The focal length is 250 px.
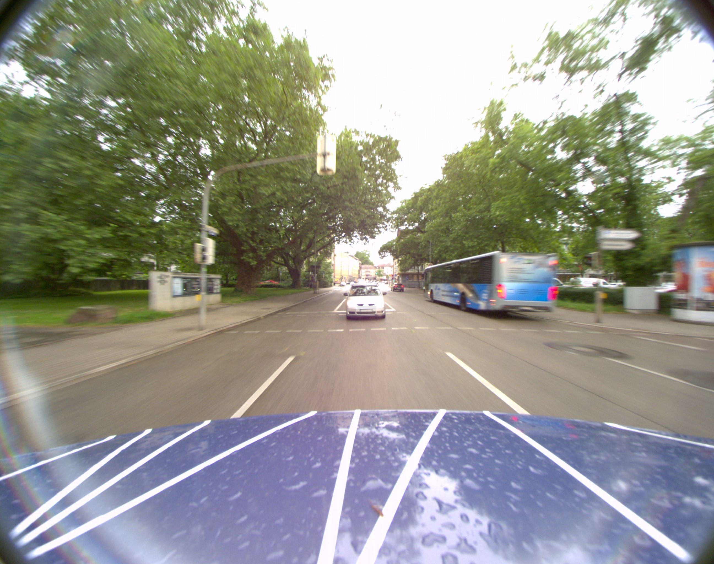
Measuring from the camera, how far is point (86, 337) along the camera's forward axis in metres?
7.50

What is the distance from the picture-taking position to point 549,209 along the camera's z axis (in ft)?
50.3

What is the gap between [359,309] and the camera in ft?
34.6

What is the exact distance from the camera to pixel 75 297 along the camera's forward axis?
1947cm

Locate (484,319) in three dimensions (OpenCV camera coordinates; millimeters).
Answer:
(5734, 1593, 11418)

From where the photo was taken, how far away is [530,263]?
9.86 metres

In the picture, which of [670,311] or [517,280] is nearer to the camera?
[517,280]

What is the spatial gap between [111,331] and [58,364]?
353 cm

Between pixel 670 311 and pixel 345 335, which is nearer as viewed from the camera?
pixel 345 335

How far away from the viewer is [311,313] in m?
14.0

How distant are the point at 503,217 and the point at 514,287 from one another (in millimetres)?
11707

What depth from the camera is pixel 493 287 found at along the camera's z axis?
1058 centimetres

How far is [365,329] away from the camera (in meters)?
8.79

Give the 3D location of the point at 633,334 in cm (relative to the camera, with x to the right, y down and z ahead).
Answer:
(975, 174, 888)

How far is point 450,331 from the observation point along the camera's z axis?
8.26m

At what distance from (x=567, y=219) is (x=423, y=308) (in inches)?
392

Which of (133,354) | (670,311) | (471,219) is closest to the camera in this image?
(133,354)

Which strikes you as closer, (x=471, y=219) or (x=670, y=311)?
(x=670, y=311)

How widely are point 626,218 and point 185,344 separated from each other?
71.6ft

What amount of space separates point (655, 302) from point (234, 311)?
21.6 meters

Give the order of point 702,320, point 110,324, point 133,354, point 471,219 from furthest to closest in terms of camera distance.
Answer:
point 471,219, point 702,320, point 110,324, point 133,354

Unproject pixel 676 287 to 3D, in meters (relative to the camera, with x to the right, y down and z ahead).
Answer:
(13.17, 0.10, 10.37)

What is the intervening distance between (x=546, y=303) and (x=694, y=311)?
5.87 metres
